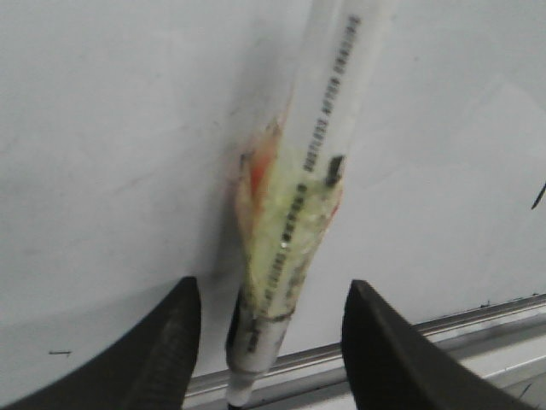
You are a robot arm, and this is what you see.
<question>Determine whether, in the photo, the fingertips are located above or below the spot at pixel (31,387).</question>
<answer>Above</answer>
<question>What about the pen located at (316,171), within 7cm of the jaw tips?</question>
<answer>Yes</answer>
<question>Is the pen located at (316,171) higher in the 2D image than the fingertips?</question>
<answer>Yes</answer>
